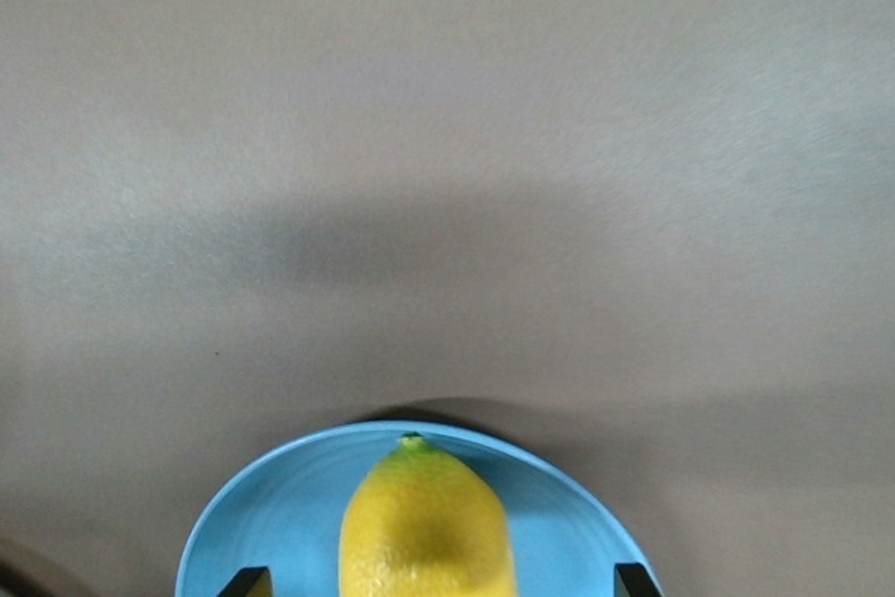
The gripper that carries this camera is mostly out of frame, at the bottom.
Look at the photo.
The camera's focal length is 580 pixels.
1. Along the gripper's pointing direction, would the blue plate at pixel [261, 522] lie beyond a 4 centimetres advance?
Yes
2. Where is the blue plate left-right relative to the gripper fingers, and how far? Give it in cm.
Left 7.9 centimetres
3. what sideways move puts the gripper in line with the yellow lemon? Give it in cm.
Left 0.6 centimetres
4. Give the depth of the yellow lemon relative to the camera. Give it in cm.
17.9 centimetres
